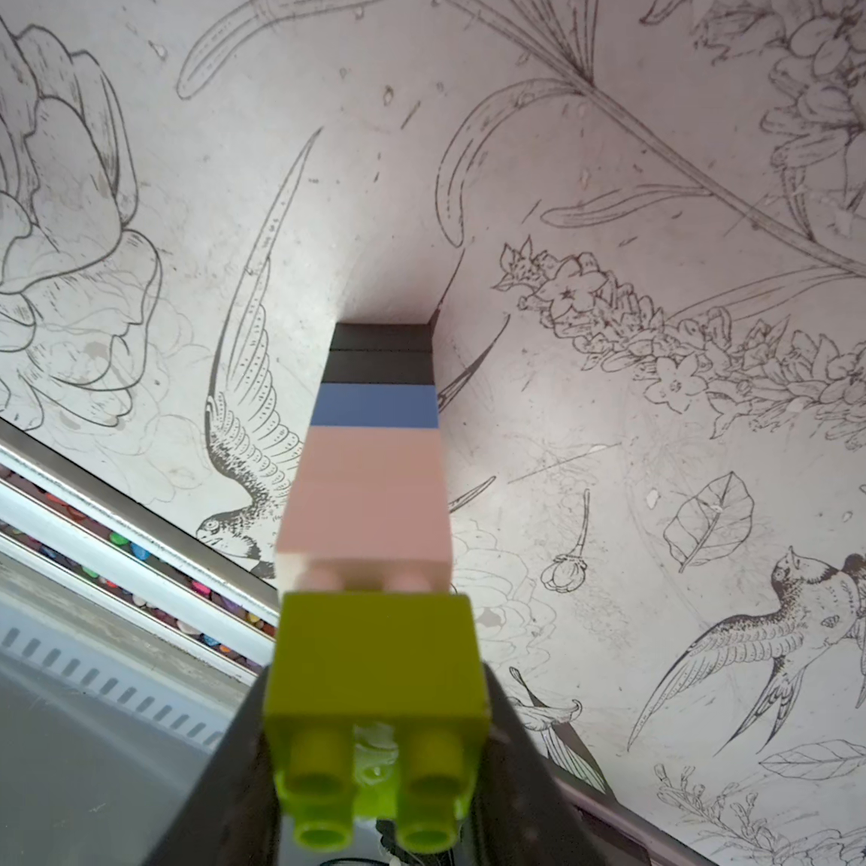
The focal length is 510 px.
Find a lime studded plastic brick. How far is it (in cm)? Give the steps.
Position in the image: (373, 713)
Edges: (263, 721), (488, 723)
Size in the image = √((488 - 263)² + (723 - 721)²) = 225 px
Actual size ≈ 2.9 cm
Distance = focal length × actual size / size in the image = 510 × 2.9 / 225 = 6.6 cm
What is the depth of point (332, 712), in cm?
6.4
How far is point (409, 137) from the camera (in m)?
0.142
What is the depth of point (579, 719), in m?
0.273
